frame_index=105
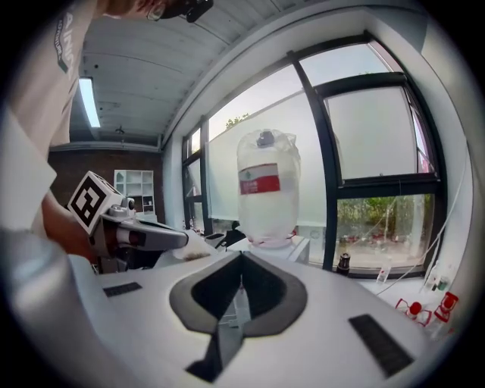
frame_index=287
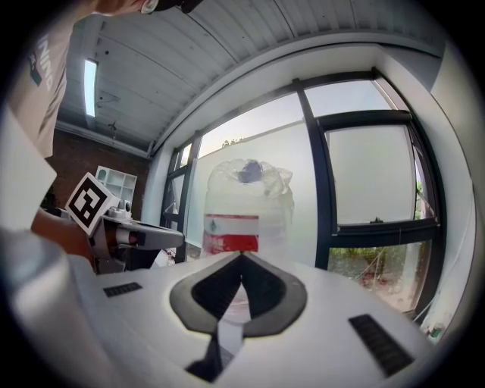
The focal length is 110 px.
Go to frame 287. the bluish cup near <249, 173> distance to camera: 0.27 m
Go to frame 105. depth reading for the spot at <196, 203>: 2.16 m
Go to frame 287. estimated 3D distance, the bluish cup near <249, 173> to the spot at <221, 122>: 1.68 m
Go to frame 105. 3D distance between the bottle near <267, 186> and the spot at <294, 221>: 0.18 m
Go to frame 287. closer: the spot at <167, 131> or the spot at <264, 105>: the spot at <264, 105>
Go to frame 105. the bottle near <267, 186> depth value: 0.39 m
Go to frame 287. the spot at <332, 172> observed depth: 0.63 m
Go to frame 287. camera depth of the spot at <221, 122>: 1.54 m
